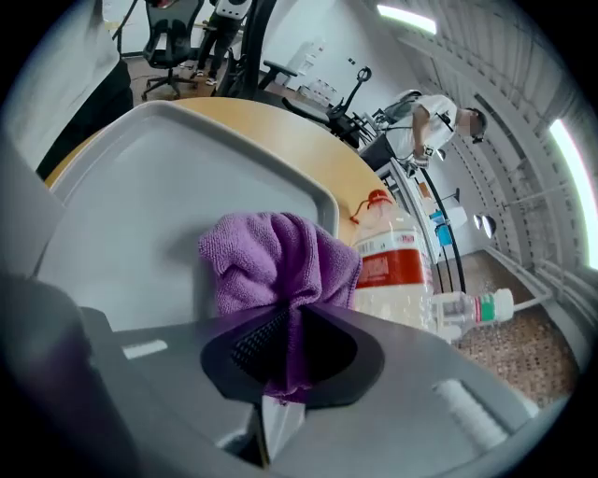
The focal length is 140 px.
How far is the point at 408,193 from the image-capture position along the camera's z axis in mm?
795

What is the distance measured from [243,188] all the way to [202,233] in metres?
0.057

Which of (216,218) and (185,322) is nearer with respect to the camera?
(185,322)

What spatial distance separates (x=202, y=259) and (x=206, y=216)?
3.4 cm

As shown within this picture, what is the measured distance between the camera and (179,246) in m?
0.084

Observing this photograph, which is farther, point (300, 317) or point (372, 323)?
point (300, 317)

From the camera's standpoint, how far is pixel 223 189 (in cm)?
11.5

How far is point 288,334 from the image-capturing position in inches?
3.66

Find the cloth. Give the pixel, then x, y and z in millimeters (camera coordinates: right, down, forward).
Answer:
[280,263], at (-13, 22, 105)

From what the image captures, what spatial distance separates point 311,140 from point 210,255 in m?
0.285

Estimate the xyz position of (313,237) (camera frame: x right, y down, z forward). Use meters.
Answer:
(0.012, 0.002, 0.109)

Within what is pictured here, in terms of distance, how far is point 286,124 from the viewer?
23.2cm

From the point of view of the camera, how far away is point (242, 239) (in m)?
0.095

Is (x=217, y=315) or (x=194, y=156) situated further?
(x=194, y=156)

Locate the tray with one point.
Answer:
[159, 177]

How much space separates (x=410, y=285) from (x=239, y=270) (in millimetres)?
152

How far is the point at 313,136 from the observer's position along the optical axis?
0.889ft

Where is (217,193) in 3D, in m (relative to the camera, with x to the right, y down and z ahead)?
(-0.071, -0.036, 0.110)

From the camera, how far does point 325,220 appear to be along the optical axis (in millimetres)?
160
